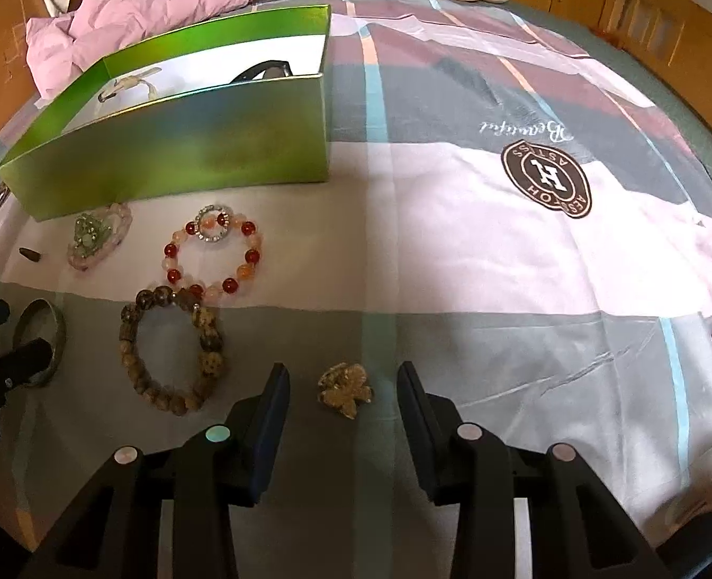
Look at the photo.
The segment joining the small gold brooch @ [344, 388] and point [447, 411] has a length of 5.0 cm.
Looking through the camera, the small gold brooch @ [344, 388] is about 12.7 cm away.
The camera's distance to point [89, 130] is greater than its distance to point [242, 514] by 2.3 cm.
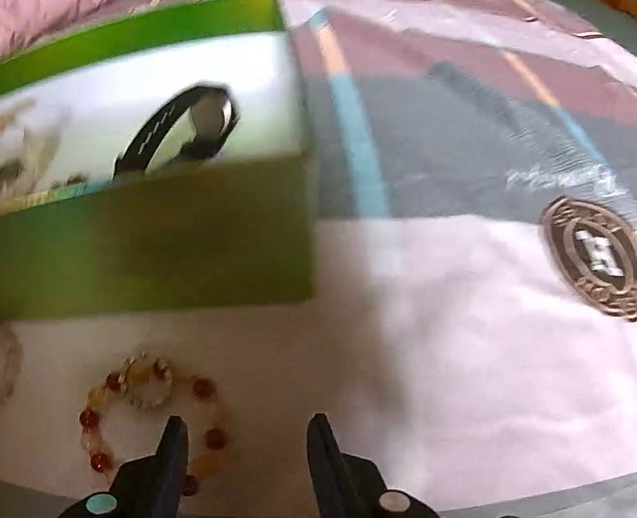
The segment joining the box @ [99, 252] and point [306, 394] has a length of 9.0 cm.
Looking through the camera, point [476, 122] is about 25.4 cm away.
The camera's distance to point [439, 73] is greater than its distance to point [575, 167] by 6.1 cm.
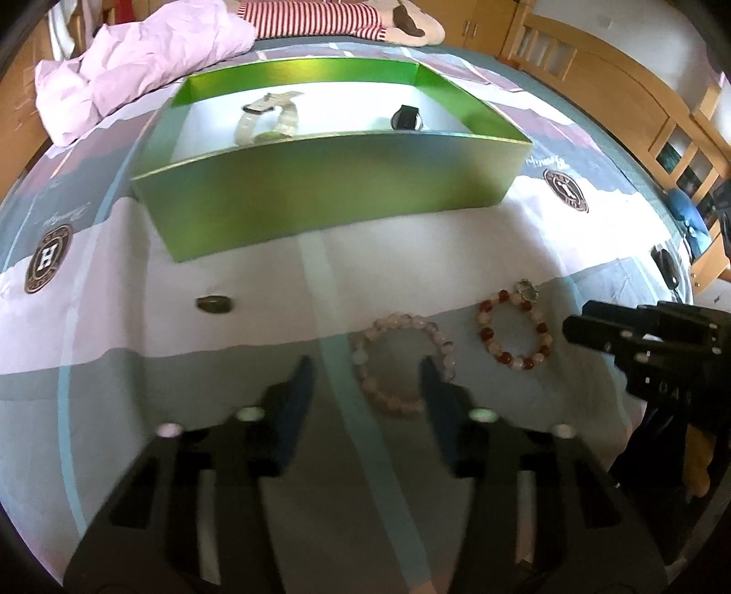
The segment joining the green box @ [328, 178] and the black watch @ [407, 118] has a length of 13.6 cm.
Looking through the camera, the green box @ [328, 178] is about 15.0 cm away.
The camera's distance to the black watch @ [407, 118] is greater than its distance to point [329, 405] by 9.6 cm.
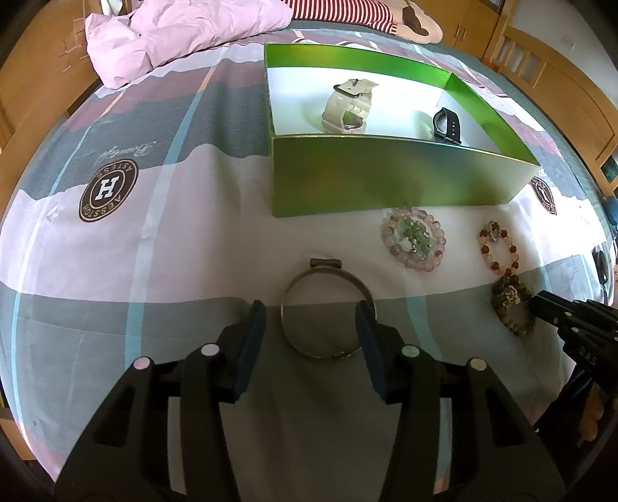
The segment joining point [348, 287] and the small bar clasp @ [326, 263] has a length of 2.2 cm.
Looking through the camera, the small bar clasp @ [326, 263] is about 15.3 cm away.
